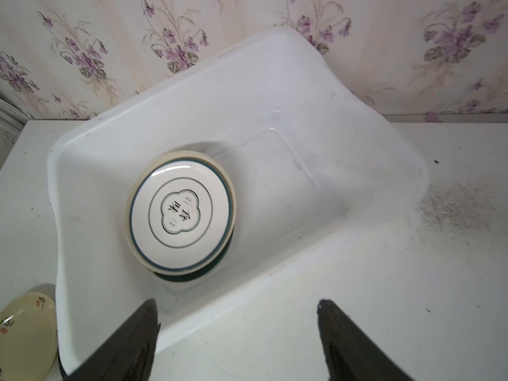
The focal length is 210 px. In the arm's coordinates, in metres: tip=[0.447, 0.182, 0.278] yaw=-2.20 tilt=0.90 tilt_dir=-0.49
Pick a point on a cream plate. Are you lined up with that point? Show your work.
Cream plate: pixel (180, 221)
Spot straight below the gripper: (263, 297)
Gap right in the picture ~ -0.141 m
Gap up in the picture ~ 0.117 m
Picture right, in the arm's axes = (cos(yaw), sin(yaw)) = (cos(-2.20), sin(-2.20)) = (-0.589, -0.808)
Picture up, in the arm's axes = (-sin(yaw), cos(yaw)) = (0.808, -0.589)
Move = gap right * picture right + gap up * picture up = -0.141 * (-0.589, -0.808) + 0.117 * (0.808, -0.589) = (0.178, 0.045) m
New position = tip + move = (0.447, 0.182) + (0.178, 0.045) = (0.625, 0.227) m
Distance to move = sqrt(0.178**2 + 0.045**2) = 0.184 m
Lined up (within 0.02 m)? 0.184 >= 0.02, so no
